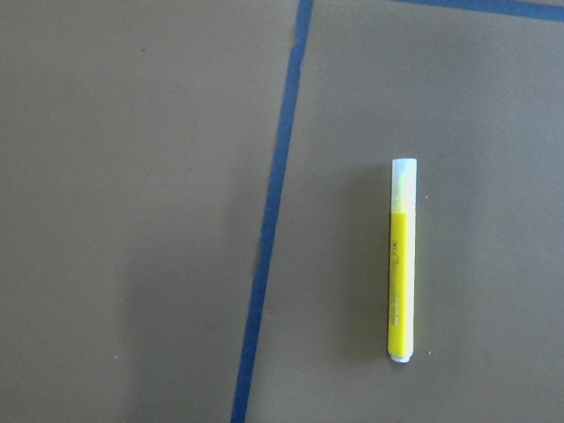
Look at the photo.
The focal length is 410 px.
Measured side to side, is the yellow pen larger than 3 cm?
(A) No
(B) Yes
(A)
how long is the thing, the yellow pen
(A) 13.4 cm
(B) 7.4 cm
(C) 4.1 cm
(A)
